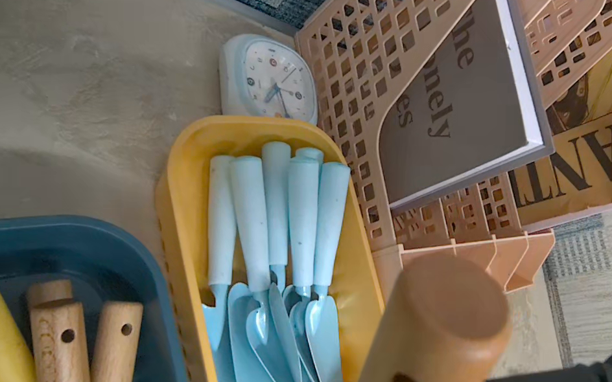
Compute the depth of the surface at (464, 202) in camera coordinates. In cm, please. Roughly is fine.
52 cm
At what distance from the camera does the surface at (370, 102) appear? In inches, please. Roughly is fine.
16 in
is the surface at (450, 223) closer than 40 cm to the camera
No
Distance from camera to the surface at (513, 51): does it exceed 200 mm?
Yes
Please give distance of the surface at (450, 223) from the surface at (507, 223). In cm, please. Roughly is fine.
7 cm
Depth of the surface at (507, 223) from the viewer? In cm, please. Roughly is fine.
50 cm
